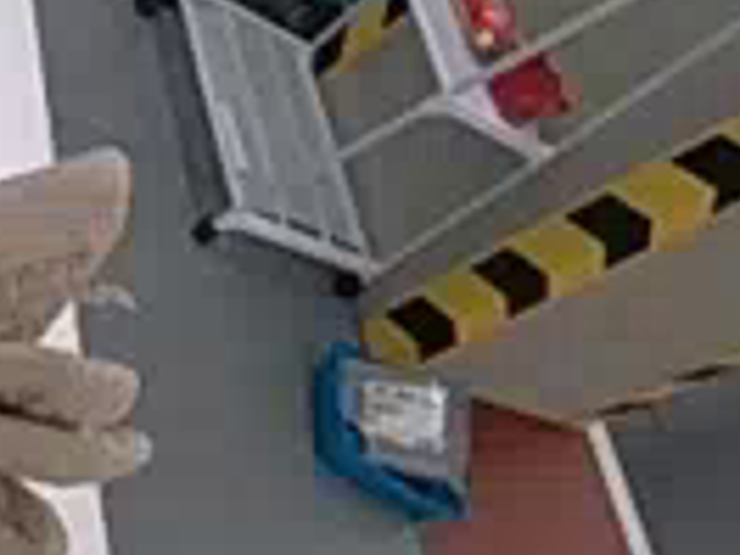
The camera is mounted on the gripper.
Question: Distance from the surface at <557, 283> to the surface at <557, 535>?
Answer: About 26.9 in apart.

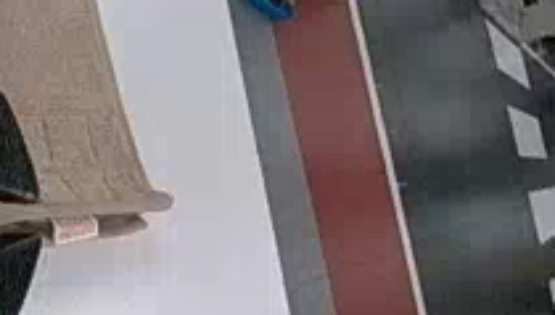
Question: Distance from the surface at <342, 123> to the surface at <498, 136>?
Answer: About 136.7 in apart.

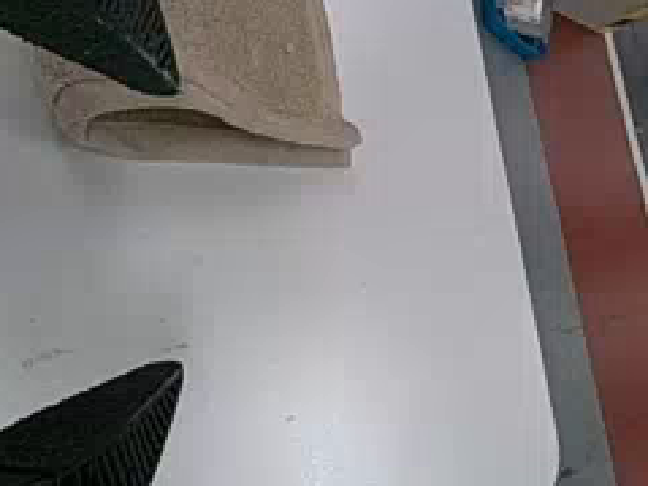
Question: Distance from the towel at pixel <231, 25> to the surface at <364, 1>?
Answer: About 4.7 in apart.

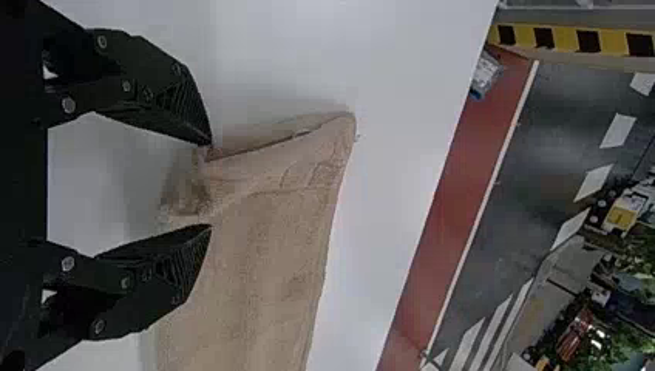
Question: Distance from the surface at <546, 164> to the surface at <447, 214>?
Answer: About 79.2 in apart.

